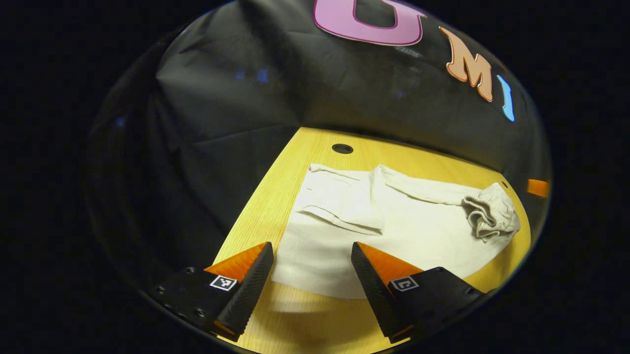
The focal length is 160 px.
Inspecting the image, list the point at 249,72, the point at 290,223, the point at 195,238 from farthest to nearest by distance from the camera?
the point at 195,238, the point at 249,72, the point at 290,223

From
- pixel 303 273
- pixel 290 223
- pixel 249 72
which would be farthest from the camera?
pixel 249 72

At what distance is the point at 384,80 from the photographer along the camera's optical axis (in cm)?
30.0

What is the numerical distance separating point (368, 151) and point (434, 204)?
0.757 feet

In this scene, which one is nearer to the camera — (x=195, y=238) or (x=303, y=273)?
(x=303, y=273)

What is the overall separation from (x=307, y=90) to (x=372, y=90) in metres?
0.17

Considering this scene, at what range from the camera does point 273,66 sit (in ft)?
0.98

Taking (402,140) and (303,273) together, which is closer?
(303,273)

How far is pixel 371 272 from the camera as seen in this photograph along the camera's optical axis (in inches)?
3.47

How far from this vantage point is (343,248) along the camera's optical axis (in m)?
0.17

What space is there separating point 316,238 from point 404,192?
0.18 m

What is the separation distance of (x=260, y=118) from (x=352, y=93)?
0.888ft

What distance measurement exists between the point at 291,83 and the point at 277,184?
12.41 inches

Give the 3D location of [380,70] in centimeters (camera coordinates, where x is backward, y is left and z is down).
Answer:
(-27.8, -16.7, -31.3)

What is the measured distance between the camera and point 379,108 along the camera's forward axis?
14.63 inches

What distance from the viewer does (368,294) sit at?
8.2 cm

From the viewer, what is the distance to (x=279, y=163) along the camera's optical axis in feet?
1.07

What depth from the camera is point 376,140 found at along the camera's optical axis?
46.0 centimetres

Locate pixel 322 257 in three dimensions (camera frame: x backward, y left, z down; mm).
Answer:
(-163, -9, 103)

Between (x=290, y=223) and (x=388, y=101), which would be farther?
(x=388, y=101)

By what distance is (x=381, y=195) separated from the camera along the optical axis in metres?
0.24

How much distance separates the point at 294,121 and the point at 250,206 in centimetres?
34.4

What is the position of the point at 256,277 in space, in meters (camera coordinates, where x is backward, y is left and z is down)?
(-0.088, 0.042, 0.080)
